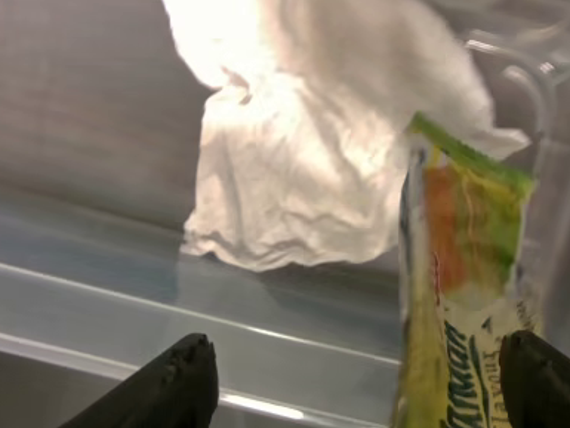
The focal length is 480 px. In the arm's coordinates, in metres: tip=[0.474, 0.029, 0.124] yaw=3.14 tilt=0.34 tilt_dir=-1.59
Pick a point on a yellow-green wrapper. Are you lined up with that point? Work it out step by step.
Yellow-green wrapper: at (467, 305)
Going straight down, the gripper lands at: (350, 238)
Error right in the picture ≈ 0.034 m
Error up in the picture ≈ -0.004 m
Picture right, in the arm's axes = (cos(yaw), sin(yaw)) = (cos(3.14), sin(3.14)) = (-1.000, 0.002)
Picture up, in the arm's axes = (-sin(yaw), cos(yaw)) = (-0.002, -1.000)
Move = error right × picture right + error up × picture up = 0.034 × (-1.000, 0.002) + (-0.004) × (-0.002, -1.000) = (-0.034, 0.004) m
New position = tip + move = (0.474, 0.029) + (-0.034, 0.004) = (0.440, 0.033) m
Distance to move = √((-0.034)² + 0.004²) = 0.034 m
Lined up (within 0.02 m)? 0.034 ≥ 0.02, so no
